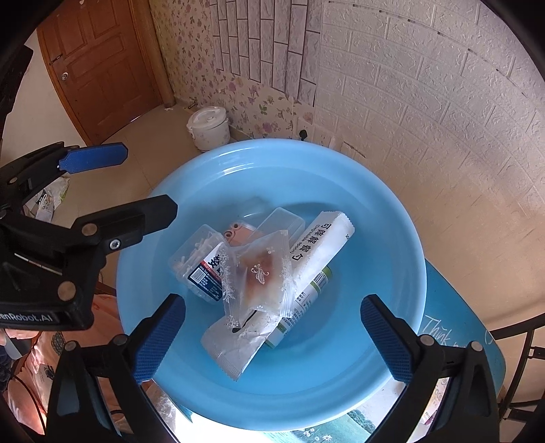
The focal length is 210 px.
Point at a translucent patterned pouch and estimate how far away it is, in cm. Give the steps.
Pixel: (267, 289)
Edge pixels: (243, 277), (291, 272)
Size in pixels = √((291 - 243)² + (277 - 272)²) = 48 px
True size ≈ 3.6 cm
Distance from the camera = focal length × true size / size in pixels = 210 × 3.6 / 48 = 15.8 cm
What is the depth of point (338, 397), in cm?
10.2
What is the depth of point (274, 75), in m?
0.672
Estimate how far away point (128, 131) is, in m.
1.504
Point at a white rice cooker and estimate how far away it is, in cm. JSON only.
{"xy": [208, 123], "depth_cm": 104.3}
